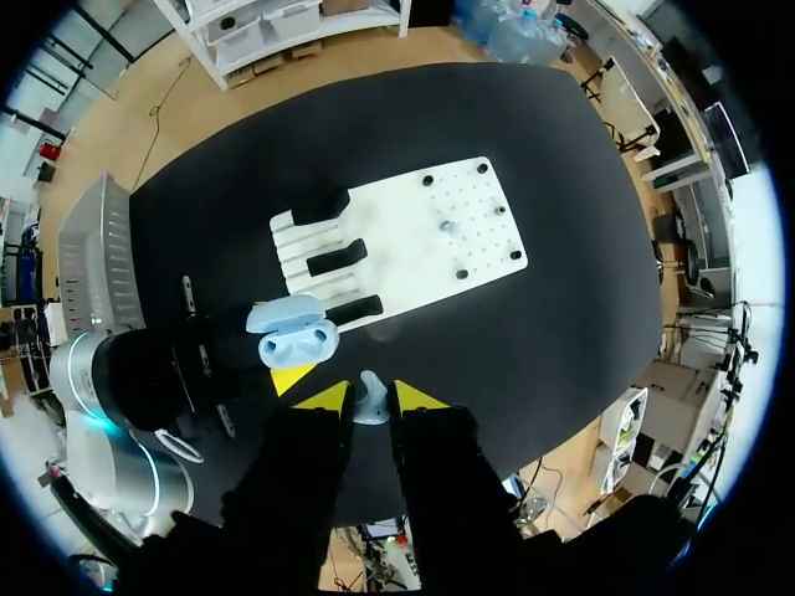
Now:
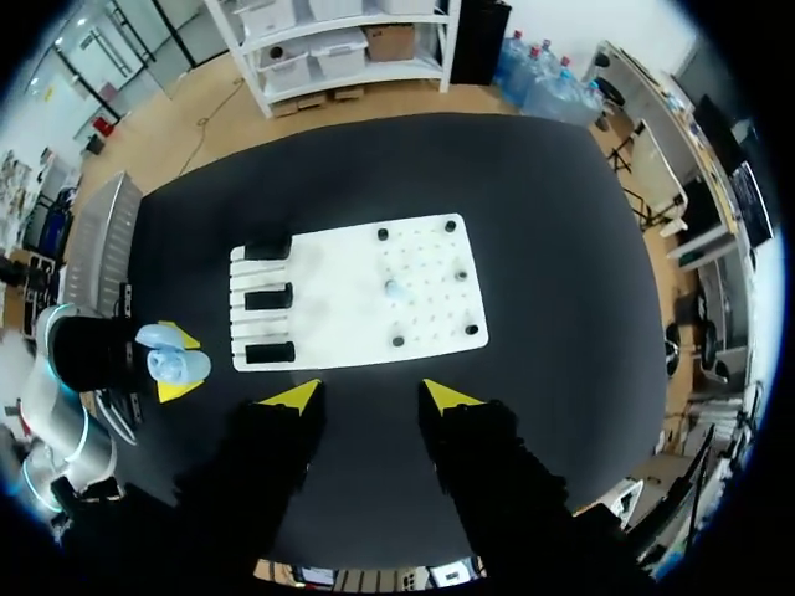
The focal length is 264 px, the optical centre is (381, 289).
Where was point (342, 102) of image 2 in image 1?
[299, 60]
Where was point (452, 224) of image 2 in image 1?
[484, 166]
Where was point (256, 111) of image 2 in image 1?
[210, 85]
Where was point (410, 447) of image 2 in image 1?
[483, 367]
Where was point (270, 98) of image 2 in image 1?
[224, 70]
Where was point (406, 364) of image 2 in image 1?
[469, 293]
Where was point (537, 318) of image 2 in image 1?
[559, 241]
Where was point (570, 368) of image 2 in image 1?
[589, 280]
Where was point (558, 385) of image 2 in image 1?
[582, 295]
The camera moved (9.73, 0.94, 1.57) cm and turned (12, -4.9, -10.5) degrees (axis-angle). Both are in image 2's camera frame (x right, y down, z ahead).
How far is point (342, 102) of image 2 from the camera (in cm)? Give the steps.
Same point in image 1: (299, 60)
Lens distortion: too large to triangulate
Estimated depth ≈ 130.0 cm
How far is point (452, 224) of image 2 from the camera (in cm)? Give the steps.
Same point in image 1: (484, 166)
Lens distortion: too large to triangulate
Estimated depth ≈ 28.8 cm
